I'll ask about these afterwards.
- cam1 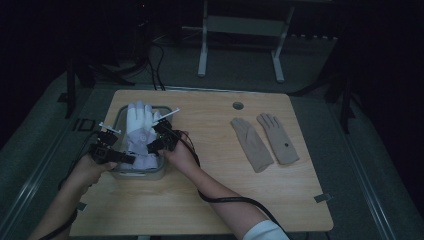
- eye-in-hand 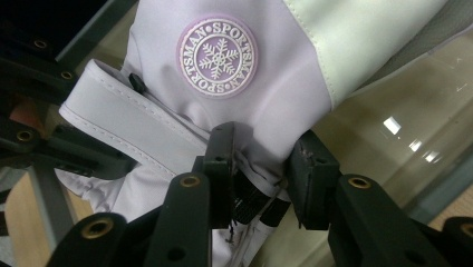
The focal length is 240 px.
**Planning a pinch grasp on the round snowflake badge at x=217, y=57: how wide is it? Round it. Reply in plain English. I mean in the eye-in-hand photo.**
I'd put it at 3 centimeters.

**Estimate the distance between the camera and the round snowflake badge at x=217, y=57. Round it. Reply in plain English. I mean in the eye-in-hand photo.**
9 centimeters.

